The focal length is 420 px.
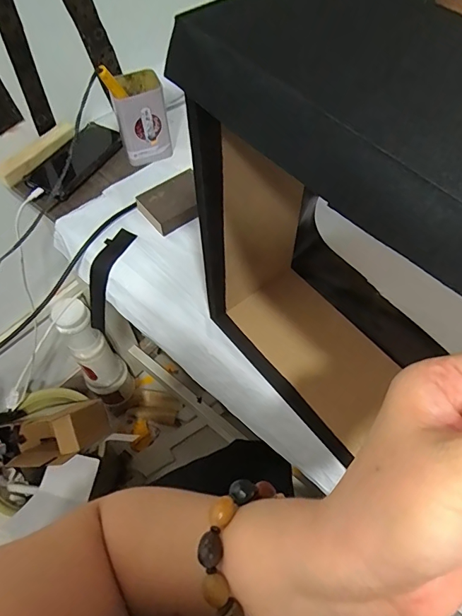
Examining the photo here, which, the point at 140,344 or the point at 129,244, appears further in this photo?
the point at 140,344

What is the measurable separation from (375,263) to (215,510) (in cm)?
41.0

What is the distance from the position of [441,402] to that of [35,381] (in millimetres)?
1064

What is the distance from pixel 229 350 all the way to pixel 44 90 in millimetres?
500

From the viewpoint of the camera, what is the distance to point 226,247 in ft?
1.39

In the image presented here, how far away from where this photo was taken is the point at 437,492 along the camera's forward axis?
13.9 centimetres

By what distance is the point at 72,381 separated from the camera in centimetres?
115.5

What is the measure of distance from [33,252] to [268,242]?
0.53 metres

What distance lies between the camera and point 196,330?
1.730 feet

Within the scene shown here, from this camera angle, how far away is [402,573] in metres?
0.15

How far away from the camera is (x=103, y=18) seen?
65.1cm

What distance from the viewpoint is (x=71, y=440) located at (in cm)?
82.3

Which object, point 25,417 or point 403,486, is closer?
point 403,486

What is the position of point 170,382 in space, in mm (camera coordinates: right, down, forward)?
(-161, 199, 1130)

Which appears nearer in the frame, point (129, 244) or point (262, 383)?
point (262, 383)

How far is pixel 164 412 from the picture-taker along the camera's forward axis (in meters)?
1.19

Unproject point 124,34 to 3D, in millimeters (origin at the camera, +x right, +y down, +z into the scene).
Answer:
(-176, -452, 700)

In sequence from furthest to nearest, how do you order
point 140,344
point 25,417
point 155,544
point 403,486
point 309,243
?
point 140,344 > point 25,417 > point 309,243 > point 155,544 > point 403,486

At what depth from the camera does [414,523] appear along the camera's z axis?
0.14 metres

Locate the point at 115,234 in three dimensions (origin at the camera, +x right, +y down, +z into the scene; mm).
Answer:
(-164, -105, 602)

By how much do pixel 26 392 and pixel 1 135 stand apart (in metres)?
0.56

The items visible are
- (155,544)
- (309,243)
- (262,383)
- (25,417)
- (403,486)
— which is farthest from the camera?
(25,417)

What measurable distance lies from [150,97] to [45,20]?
178mm
